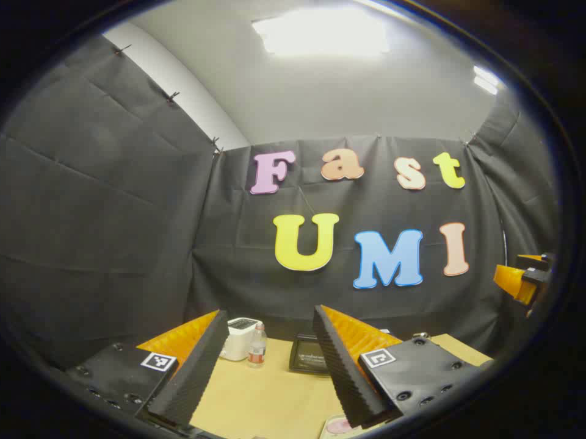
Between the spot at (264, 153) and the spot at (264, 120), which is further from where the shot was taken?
The spot at (264, 120).
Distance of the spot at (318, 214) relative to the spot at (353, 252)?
About 294 millimetres.
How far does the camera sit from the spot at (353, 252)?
About 947 millimetres.
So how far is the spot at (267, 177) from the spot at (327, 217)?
About 516 millimetres.
